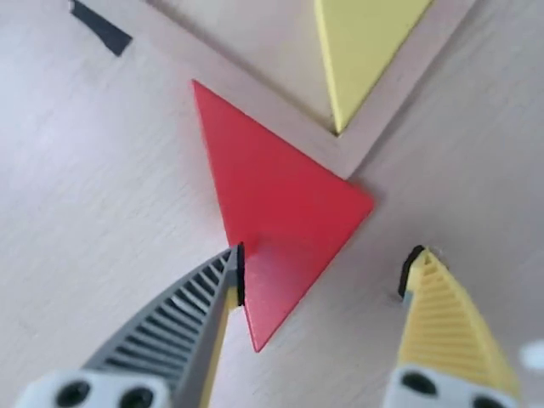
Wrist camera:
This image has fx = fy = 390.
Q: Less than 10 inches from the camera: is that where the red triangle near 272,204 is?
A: yes
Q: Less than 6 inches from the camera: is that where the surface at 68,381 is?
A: yes
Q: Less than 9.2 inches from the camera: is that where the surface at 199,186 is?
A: yes
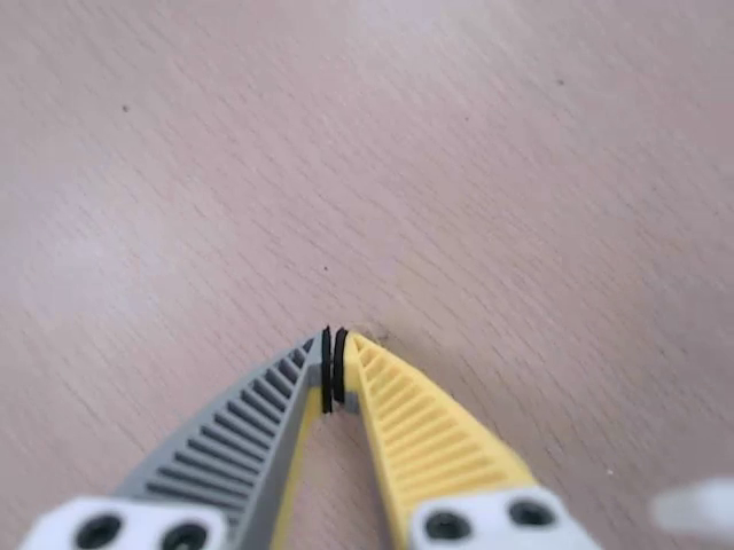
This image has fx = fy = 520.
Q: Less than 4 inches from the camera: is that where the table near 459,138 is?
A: no
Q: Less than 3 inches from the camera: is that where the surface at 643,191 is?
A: no
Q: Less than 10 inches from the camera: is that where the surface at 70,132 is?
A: yes
